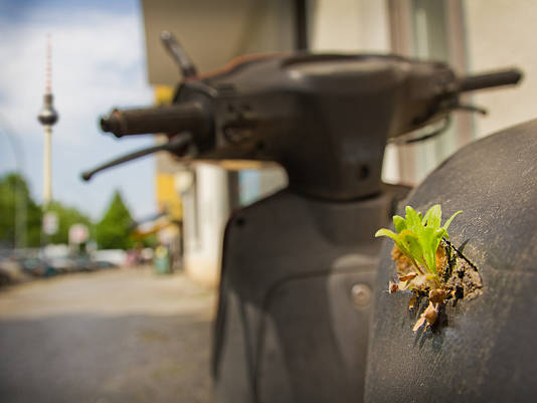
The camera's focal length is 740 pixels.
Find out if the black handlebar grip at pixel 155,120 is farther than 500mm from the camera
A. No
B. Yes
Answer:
B
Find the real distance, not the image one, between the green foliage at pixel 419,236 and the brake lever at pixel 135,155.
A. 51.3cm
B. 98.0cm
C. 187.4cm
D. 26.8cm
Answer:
A
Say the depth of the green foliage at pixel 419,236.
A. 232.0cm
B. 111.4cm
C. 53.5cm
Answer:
C
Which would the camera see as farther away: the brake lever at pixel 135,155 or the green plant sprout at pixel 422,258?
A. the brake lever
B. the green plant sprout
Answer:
A
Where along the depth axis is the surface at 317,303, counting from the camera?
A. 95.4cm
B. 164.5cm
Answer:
A
